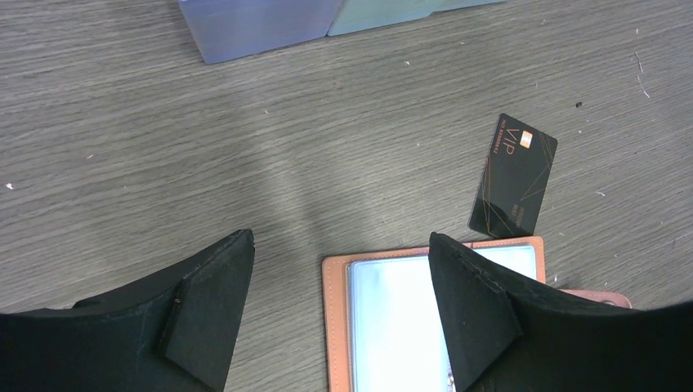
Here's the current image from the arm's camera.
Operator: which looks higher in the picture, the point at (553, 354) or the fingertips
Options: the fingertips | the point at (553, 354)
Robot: the fingertips
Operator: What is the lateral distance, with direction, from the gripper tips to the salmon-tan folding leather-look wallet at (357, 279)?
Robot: 10 millimetres right.
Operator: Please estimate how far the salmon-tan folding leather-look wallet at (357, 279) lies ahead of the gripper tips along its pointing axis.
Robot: 14 millimetres.
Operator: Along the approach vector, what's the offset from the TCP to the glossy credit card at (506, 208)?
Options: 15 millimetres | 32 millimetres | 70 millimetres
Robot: 70 millimetres
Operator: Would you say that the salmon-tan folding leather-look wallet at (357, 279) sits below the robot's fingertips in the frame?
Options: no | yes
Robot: yes
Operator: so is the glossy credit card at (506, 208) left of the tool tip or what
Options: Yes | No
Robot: No
